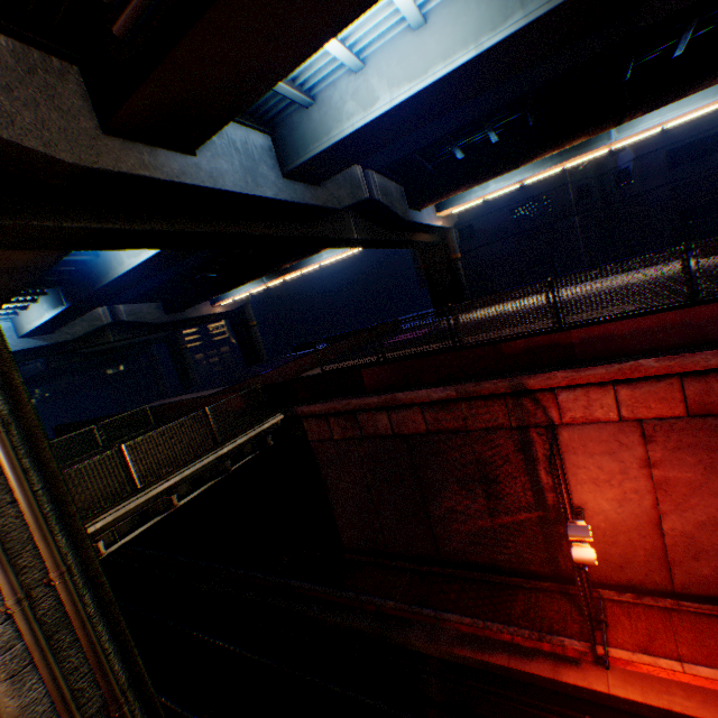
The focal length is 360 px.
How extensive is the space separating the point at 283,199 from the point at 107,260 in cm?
1184

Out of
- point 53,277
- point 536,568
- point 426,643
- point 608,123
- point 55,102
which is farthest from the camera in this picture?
point 53,277

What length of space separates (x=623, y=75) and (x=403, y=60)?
12120 millimetres

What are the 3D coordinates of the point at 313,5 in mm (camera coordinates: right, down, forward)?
(-729, -5677, 5758)

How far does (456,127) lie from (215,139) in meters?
11.0

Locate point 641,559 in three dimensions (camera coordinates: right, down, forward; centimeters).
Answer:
(709, 503, 902)

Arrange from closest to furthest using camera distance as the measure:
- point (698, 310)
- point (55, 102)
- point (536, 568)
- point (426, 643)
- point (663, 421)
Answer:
point (55, 102), point (698, 310), point (663, 421), point (426, 643), point (536, 568)

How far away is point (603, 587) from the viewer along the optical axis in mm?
9586

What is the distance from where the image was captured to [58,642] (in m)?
5.82

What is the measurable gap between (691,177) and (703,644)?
36.9 m

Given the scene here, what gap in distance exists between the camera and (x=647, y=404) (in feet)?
26.5

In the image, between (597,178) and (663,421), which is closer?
(663,421)

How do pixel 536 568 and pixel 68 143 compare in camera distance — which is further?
pixel 536 568

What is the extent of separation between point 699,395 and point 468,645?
320 inches

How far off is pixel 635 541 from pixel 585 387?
13.7 ft

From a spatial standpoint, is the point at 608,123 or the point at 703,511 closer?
the point at 703,511

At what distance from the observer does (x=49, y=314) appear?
73.3 feet

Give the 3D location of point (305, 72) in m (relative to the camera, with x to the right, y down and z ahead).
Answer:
(-1.43, -7.68, 9.62)

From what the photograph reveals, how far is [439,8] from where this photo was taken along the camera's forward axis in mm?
8477

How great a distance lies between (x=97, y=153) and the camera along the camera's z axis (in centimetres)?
701

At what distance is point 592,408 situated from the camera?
863 cm

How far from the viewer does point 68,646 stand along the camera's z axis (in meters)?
5.92

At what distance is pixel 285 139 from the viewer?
1132 centimetres
